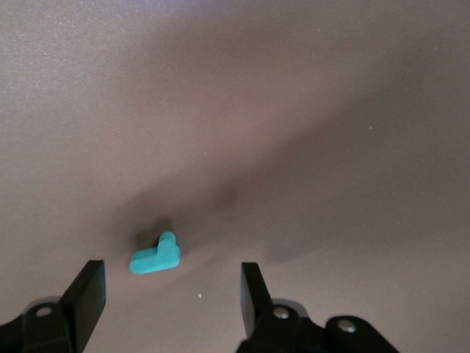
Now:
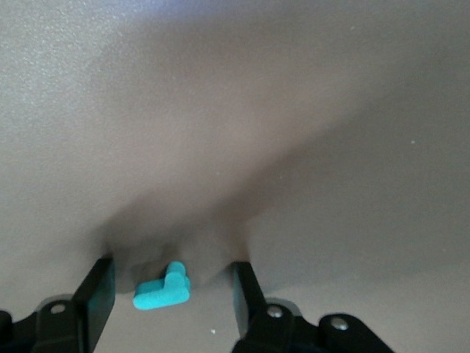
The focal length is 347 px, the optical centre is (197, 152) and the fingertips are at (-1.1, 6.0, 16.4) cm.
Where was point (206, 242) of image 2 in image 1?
[195, 215]
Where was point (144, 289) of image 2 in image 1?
[139, 256]
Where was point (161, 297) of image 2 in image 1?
[154, 262]
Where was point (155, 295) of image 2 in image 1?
[149, 261]
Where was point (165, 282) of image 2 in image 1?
[157, 250]
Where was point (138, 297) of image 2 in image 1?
[134, 262]
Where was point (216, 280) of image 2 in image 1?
[204, 248]
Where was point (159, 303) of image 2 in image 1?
[152, 268]
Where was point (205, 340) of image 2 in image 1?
[193, 304]
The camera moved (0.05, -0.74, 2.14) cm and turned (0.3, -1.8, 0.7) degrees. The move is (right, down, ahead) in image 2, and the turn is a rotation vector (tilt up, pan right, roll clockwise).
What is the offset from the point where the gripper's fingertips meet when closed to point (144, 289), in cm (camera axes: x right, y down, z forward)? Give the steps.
Match in image 1: (139, 256)
Lens distortion: small
With the camera's turn undone = (139, 256) rotated by (-0.3, 1.8, -0.7) degrees = (151, 258)
Shift in y = 258 − 289 = -31 px
Pixels from centre = 258 − 152 = 106 px
Depth = (focal length × move down − pixels from centre × move ahead) ÷ shift = (347 × (-0.74) − 106 × 2.14) ÷ (-31) = (-256.78 − 226.84) ÷ (-31) = -483.62 ÷ (-31) = 15.6 cm
Right of the camera = (x − centre x) × depth ÷ focal length = (144 − 197) × 15.6 ÷ 347 = -2.4 cm
Down from the camera = (y − centre y) × depth ÷ focal length = (289 − 152) × 15.6 ÷ 347 = 6.2 cm
Offset = (right, down, depth) − fingertips = (-2.4, 6.2, 15.6) − (-1.1, 6.0, 16.4) = (-1.3, 0.2, -0.8) cm
If I closed now, would that point be between the fingertips? yes
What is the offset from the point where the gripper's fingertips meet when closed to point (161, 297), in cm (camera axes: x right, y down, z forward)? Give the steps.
Match in image 1: (154, 262)
Lens distortion: small
With the camera's turn undone = (154, 262) rotated by (-0.3, 1.8, -0.7) degrees = (166, 264)
Shift in y = 264 − 297 = -33 px
Pixels from centre = 264 − 152 = 112 px
Depth = (focal length × move down − pixels from centre × move ahead) ÷ shift = (347 × (-0.74) − 112 × 2.14) ÷ (-33) = (-256.78 − 239.68) ÷ (-33) = -496.46 ÷ (-33) = 15.0 cm
Right of the camera = (x − centre x) × depth ÷ focal length = (161 − 197) × 15.0 ÷ 347 = -1.6 cm
Down from the camera = (y − centre y) × depth ÷ focal length = (297 − 152) × 15.0 ÷ 347 = 6.3 cm
Offset = (right, down, depth) − fingertips = (-1.6, 6.3, 15.0) − (-1.1, 6.0, 16.4) = (-0.5, 0.3, -1.4) cm
If I closed now, would that point be between the fingertips? yes
